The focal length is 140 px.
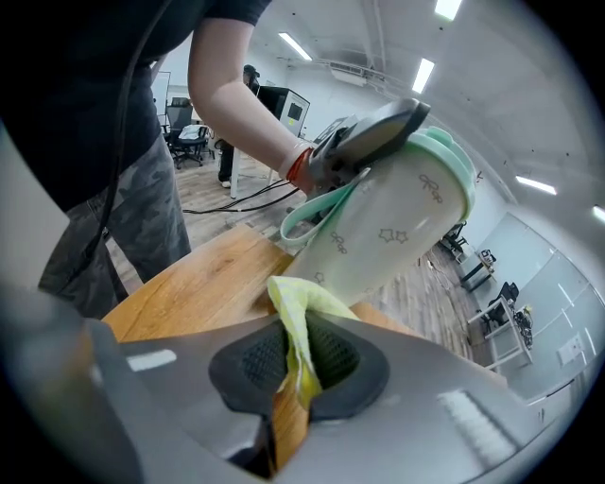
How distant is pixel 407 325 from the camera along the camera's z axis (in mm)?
1101

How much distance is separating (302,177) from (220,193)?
6.444 ft

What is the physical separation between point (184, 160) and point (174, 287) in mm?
3523

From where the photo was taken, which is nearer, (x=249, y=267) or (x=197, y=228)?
(x=249, y=267)

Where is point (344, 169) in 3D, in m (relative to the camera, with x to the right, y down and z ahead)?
(0.045, -0.077, 0.136)

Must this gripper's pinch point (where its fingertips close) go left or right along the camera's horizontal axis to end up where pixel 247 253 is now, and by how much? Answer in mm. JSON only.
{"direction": "left", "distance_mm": 76}

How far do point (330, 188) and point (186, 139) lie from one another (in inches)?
132.33

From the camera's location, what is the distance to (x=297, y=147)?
202 millimetres

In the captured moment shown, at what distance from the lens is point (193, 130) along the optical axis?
6.419 feet

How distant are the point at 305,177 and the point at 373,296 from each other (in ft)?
4.622

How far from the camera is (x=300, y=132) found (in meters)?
1.423

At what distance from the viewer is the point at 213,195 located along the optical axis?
5.462 feet

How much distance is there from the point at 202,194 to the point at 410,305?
9.439 feet

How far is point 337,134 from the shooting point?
0.132 meters

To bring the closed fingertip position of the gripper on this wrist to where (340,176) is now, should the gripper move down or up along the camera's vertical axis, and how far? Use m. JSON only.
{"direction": "up", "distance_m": 0.124}

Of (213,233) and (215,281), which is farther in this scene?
(213,233)

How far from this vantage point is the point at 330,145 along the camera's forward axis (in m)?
0.133

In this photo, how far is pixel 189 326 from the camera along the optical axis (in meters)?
0.125

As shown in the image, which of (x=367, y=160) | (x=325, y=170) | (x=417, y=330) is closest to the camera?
(x=367, y=160)

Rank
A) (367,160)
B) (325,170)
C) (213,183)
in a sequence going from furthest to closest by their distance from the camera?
(213,183)
(325,170)
(367,160)

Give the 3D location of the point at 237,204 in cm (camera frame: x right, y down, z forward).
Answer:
(-79.0, -48.0, 166.3)

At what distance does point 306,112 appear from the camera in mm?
1233

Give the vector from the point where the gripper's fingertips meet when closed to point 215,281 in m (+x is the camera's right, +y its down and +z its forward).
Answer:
(-0.107, -0.003, 0.063)

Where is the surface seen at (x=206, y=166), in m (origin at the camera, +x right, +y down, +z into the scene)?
(-1.786, -1.442, 2.228)

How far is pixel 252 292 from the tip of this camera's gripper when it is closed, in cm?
9.0

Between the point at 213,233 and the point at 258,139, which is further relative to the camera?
the point at 213,233

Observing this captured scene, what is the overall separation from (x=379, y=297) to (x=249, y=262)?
1.467 meters
